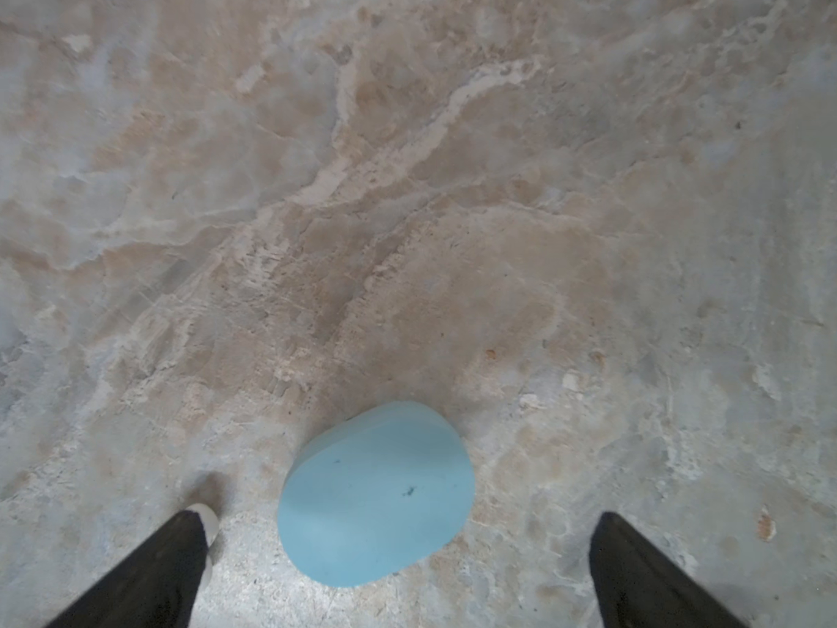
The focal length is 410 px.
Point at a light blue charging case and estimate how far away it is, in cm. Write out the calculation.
Pixel: (379, 488)
Endpoints: (280, 539), (465, 451)
Span in the image = sqrt((465 - 280)^2 + (539 - 451)^2) = 205 px
Physical span ≈ 5.8 cm
Depth = focal length * physical span / span in the image = 410 * 5.8 / 205 = 11.6 cm
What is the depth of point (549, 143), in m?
0.142
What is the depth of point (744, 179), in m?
0.147
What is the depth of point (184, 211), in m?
0.136
